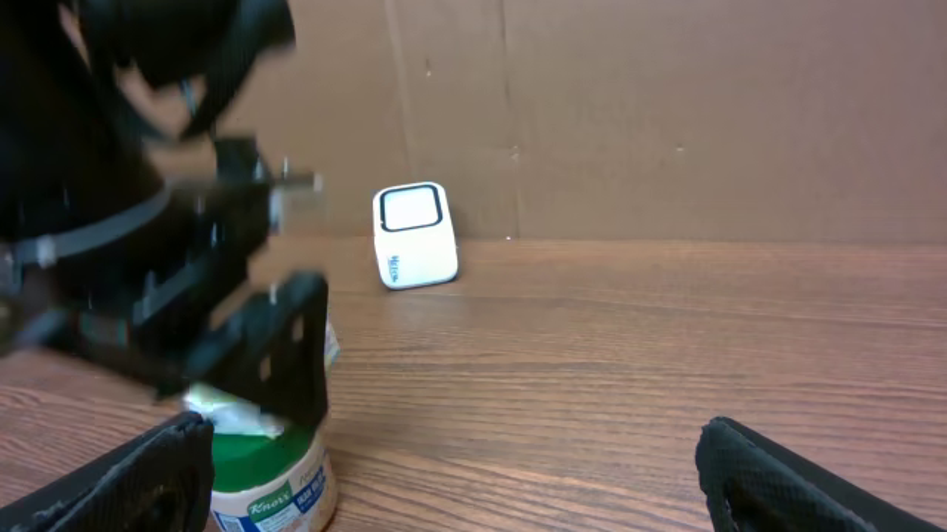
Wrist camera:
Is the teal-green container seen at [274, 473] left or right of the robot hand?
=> left
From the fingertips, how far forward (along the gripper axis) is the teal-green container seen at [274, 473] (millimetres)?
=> 108
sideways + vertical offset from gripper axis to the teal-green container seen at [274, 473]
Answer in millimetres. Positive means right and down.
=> -102, 131
